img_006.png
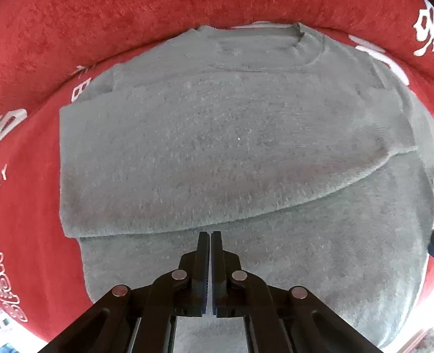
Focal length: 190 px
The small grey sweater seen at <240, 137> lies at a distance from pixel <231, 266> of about 10.4 cm.
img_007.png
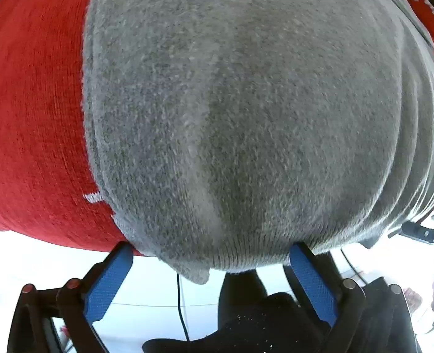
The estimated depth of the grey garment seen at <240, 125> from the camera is 7.4 cm.
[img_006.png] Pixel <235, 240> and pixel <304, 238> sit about 5.5 cm from each other.
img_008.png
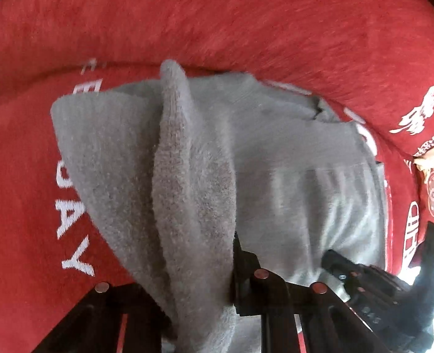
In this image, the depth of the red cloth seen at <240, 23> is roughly 13.3 cm.
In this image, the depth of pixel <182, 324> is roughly 6.5 cm.
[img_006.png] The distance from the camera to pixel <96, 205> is 14.0 cm.
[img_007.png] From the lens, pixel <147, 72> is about 6.1 cm away.
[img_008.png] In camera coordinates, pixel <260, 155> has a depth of 17.4 cm.
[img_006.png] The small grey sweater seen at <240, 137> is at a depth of 15.6 cm.
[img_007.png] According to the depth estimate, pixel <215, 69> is 6.6 cm from the camera.
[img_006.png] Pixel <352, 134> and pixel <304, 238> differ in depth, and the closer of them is pixel <304, 238>.
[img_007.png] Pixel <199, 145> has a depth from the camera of 7.7 cm.
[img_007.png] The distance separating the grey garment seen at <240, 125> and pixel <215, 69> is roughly 2.5 cm.
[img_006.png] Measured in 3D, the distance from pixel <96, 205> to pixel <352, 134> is 25.6 cm.
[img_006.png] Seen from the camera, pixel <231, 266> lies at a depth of 8.7 cm.
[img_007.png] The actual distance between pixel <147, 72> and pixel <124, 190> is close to 5.3 cm.
